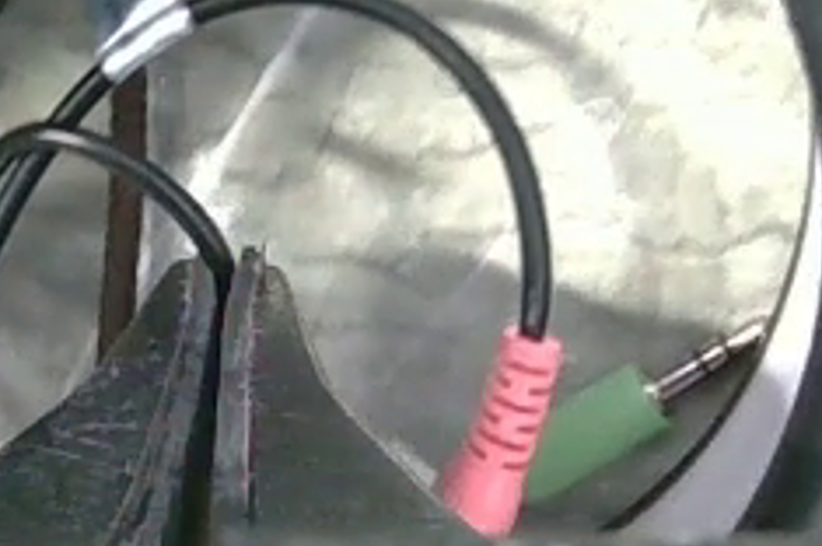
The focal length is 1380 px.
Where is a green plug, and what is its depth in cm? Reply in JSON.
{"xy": [617, 414], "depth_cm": 15.2}
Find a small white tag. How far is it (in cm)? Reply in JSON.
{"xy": [134, 1], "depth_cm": 16.8}
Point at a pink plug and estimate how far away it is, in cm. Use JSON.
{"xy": [484, 481], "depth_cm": 15.0}
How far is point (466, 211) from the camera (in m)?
0.161
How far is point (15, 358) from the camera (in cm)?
20.0
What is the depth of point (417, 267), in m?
0.166
